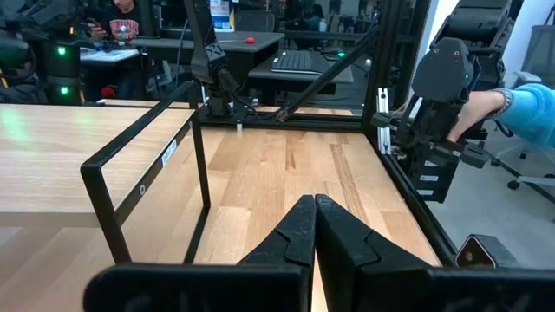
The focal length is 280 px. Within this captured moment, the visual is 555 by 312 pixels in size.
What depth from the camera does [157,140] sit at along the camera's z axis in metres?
0.254

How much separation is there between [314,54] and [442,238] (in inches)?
41.19

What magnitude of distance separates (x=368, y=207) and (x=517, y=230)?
180.3 centimetres

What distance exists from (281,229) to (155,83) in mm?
2642

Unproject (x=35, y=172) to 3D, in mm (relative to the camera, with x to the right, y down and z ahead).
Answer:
(-176, 9, 199)

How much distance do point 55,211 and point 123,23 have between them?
282.8 centimetres

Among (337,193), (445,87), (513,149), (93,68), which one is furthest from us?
(513,149)

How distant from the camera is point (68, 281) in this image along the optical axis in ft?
0.949

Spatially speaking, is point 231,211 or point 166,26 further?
point 166,26

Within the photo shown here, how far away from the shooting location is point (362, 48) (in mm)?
593

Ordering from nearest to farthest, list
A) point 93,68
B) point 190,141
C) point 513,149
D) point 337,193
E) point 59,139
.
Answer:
1. point 59,139
2. point 337,193
3. point 190,141
4. point 93,68
5. point 513,149

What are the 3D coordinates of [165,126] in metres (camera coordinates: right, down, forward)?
(-0.117, -0.032, 0.285)

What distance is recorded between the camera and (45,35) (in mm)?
395

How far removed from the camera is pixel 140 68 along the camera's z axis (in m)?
2.164

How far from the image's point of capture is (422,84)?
29.1 centimetres

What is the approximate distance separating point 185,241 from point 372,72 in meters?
0.510

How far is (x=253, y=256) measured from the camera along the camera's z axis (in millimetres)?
61

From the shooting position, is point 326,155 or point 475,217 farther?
point 475,217

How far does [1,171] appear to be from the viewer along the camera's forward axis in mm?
198

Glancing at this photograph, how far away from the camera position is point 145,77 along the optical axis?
2.254 m

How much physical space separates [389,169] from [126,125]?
444 millimetres

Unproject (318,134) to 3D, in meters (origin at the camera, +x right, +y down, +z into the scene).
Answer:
(0.091, -0.057, 0.665)

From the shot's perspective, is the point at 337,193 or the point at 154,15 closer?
the point at 337,193
